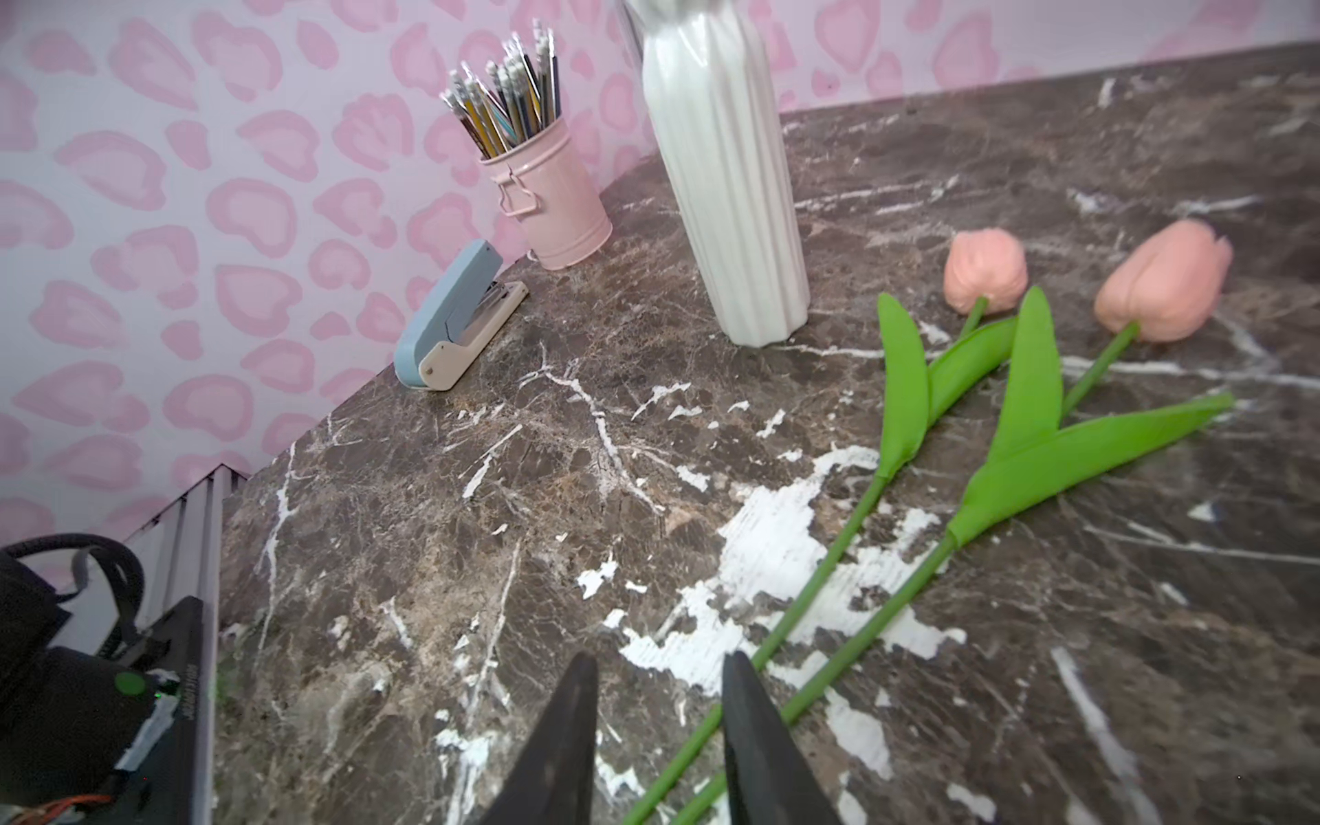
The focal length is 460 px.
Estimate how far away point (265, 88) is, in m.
0.447
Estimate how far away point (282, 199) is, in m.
0.480
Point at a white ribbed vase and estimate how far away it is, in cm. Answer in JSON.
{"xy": [708, 87], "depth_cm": 19.8}
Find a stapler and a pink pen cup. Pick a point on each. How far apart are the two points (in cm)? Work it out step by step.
Stapler: at (469, 304), depth ≈ 43.5 cm
Pink pen cup: at (547, 190), depth ≈ 44.7 cm
Difference across the image ≈ 12.7 cm
Depth difference = 44.7 − 43.5 = 1.2 cm
Straight-line distance = √(difference across the image² + depth difference²) = √(12.7² + 1.2²) = 12.8 cm
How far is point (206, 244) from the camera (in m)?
0.455
